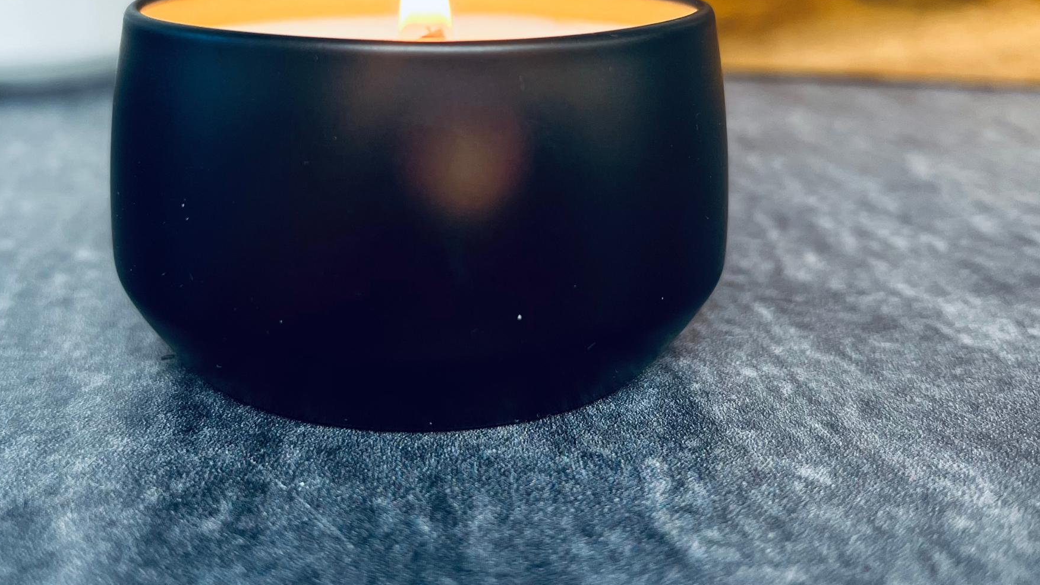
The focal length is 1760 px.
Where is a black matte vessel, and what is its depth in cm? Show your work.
Pixel: (416, 204)
Edge pixels: (112, 200), (725, 214)
Span in pixels = √((725 − 112)² + (214 − 200)²) = 613 px
True span ≈ 7.4 cm
Depth = focal length × true span / span in pixels = 1760 × 7.4 / 613 = 21.2 cm
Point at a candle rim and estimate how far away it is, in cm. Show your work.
Pixel: (415, 45)
Edge pixels: (125, 16), (709, 12)
Span in pixels = √((709 − 125)² + (16 − 12)²) = 584 px
True span ≈ 7.5 cm
Depth = focal length × true span / span in pixels = 1760 × 7.5 / 584 = 22.6 cm
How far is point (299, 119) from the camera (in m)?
0.209
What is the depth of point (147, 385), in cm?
24.5
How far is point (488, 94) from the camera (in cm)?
20.9
